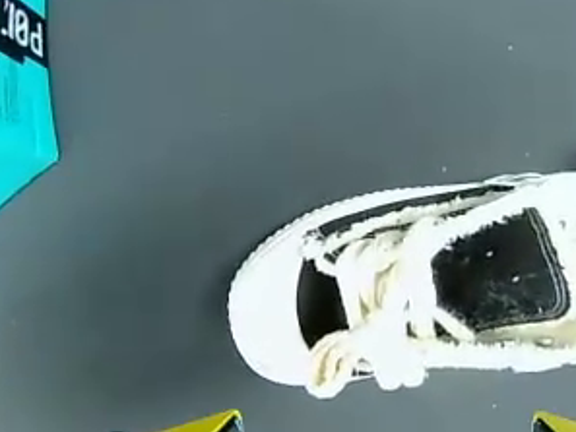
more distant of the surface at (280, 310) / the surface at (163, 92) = surface at (163, 92)
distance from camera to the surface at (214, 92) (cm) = 26.8
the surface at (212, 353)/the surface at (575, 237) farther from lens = surface at (212, 353)
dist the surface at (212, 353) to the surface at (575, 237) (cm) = 24.5
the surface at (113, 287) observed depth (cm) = 27.3
